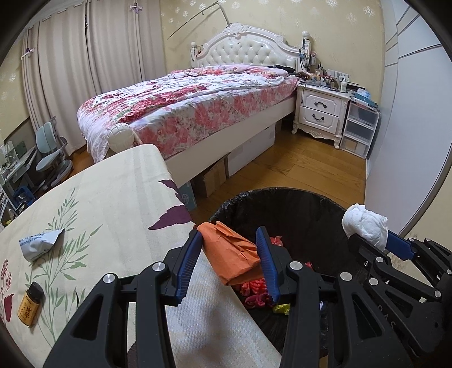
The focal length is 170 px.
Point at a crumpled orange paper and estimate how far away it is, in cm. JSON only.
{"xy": [230, 253], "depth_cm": 10.5}
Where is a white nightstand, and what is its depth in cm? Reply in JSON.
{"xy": [322, 113], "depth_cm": 135.9}
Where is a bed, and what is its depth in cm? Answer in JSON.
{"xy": [198, 107], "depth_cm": 68.0}
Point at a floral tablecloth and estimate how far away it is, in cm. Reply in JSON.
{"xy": [113, 198], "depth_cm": 20.3}
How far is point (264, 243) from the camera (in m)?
0.097
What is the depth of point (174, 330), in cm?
9.6
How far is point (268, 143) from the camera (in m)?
1.443
